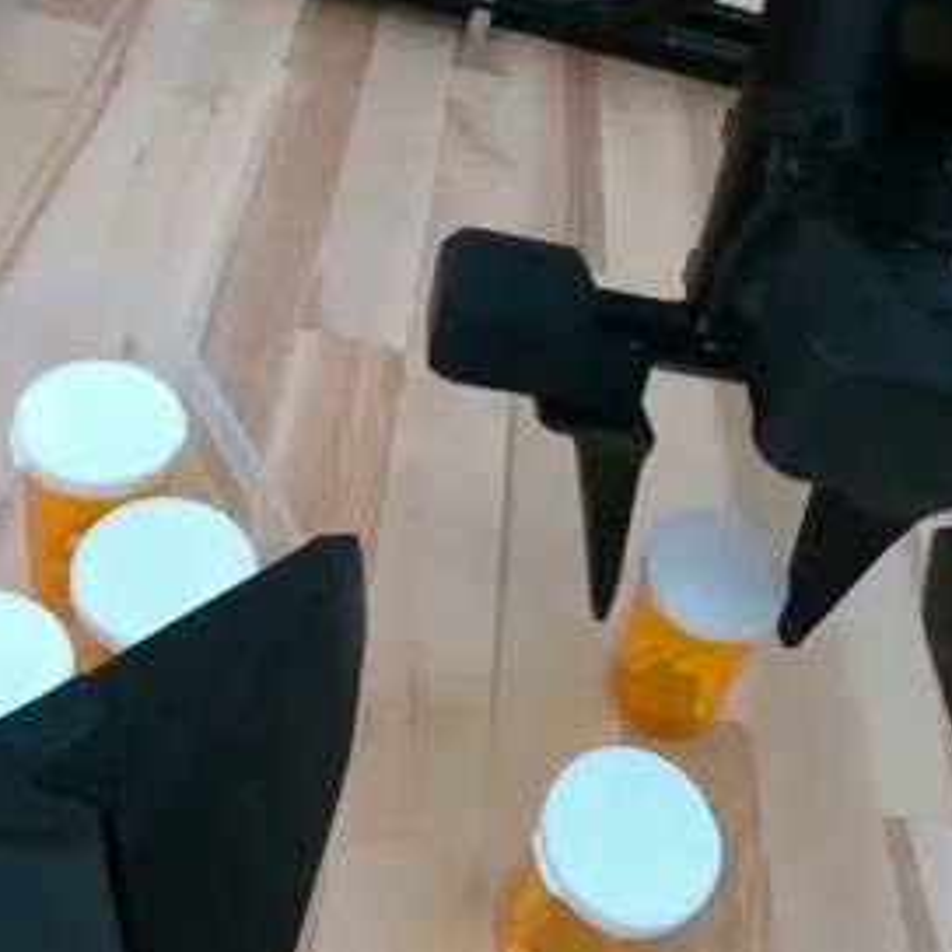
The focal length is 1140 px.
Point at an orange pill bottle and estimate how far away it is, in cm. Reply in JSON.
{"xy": [610, 883], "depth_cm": 26.4}
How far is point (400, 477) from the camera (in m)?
0.421
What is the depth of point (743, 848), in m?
0.353
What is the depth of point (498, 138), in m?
0.602
